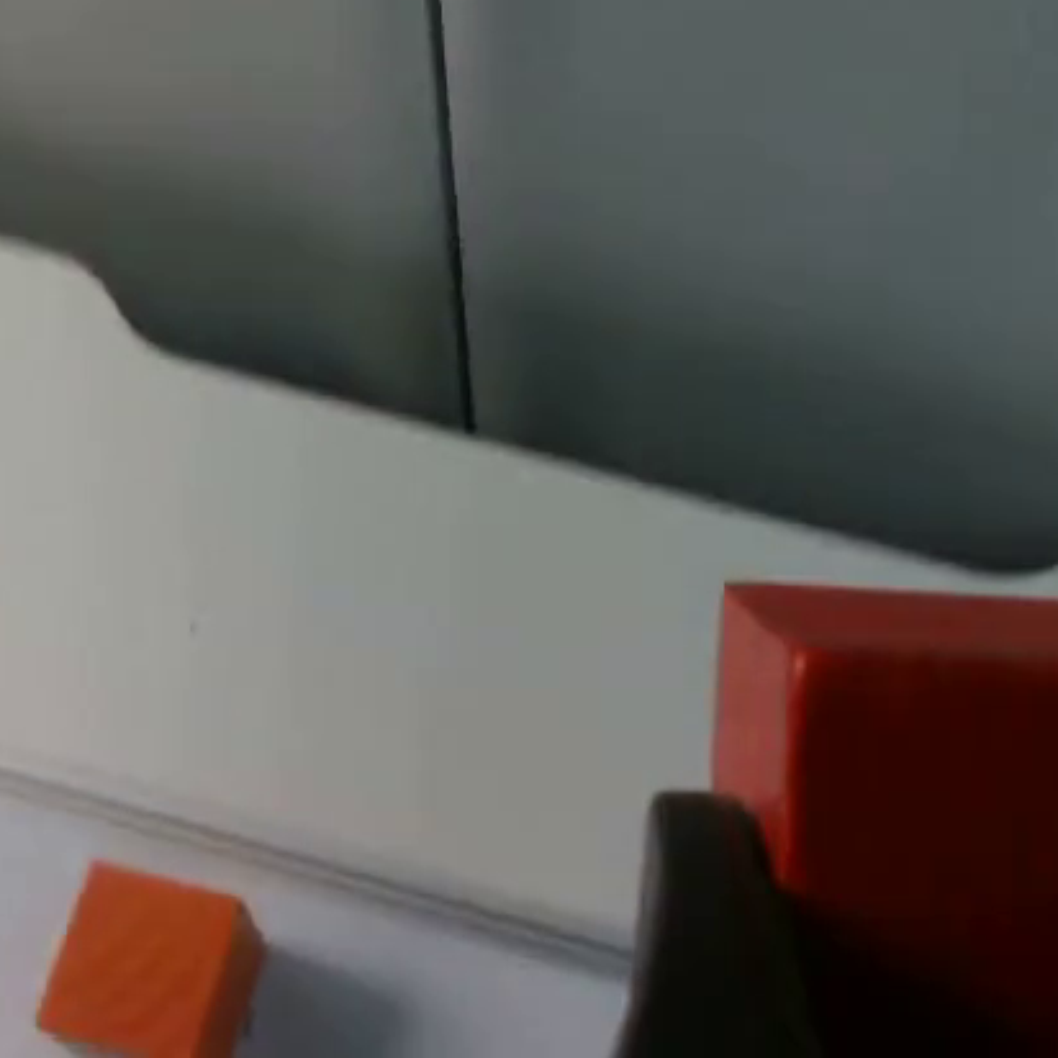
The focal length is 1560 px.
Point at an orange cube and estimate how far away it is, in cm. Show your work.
Pixel: (160, 956)
Edges: (62, 944), (250, 996)
Apparent size = √((250 − 62)² + (996 − 944)²) = 195 px
Physical size ≈ 6.5 cm
Depth = focal length × physical size ÷ apparent size = 1560 × 6.5 ÷ 195 = 52.0 cm
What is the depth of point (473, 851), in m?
0.555
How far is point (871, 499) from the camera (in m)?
0.658
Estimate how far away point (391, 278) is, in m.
0.630
